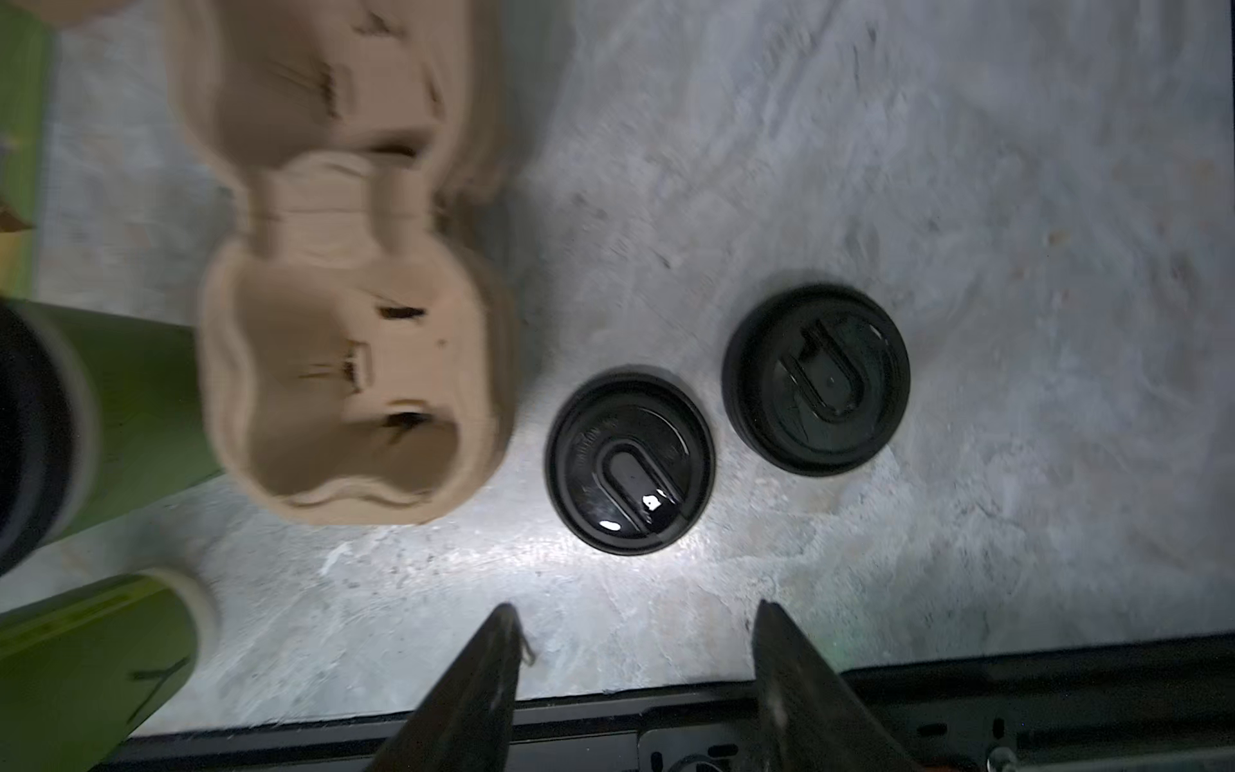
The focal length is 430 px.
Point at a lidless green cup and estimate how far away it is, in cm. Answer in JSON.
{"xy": [156, 631], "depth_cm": 20.4}
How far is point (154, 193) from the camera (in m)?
0.226
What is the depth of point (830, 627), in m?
0.236
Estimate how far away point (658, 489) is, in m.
0.211
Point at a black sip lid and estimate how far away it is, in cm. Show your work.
Location: (628, 454)
Endpoints: (567, 402), (691, 525)
Apparent size = sqrt((691 - 567)^2 + (525 - 402)^2) = 175 px
Real size ≈ 8.3 cm
Distance = focal length * real size / apparent size = 430 * 8.3 / 175 = 20.4 cm
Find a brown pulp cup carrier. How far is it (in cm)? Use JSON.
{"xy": [336, 103], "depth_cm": 18.4}
